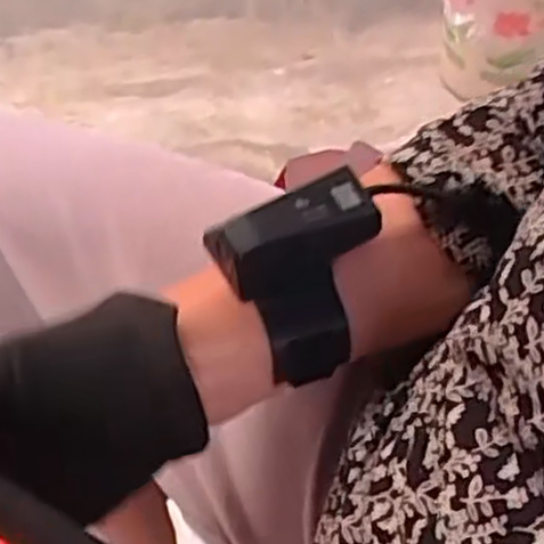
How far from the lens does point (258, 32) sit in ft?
3.956

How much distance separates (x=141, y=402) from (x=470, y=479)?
0.486 ft

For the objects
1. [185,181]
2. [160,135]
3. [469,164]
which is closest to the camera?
[469,164]

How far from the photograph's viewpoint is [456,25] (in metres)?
1.027

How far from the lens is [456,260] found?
1.280ft

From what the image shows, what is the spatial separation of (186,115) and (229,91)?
0.208 feet

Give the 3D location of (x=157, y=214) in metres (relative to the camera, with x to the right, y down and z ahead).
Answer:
(-0.064, -0.032, 0.506)

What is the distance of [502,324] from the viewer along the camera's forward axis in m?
0.266

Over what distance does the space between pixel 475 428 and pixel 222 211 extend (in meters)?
0.253

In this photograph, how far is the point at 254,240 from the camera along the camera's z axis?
1.126ft

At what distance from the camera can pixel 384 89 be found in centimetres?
114.1

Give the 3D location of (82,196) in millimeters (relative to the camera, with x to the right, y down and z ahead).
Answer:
(-106, -42, 508)

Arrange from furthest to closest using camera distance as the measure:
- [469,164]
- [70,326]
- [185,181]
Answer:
[185,181] > [469,164] > [70,326]

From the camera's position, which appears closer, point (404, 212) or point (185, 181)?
point (404, 212)

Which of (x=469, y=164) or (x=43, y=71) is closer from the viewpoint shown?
(x=469, y=164)

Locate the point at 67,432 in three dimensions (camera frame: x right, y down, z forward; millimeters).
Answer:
(-81, 64, 349)

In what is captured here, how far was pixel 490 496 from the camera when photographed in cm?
26.4

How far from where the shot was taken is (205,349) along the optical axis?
14.69 inches

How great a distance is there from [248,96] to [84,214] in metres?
0.679

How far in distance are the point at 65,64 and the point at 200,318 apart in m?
0.910

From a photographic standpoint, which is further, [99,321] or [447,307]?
[447,307]

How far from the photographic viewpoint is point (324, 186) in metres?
0.363

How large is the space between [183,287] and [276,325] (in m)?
0.044
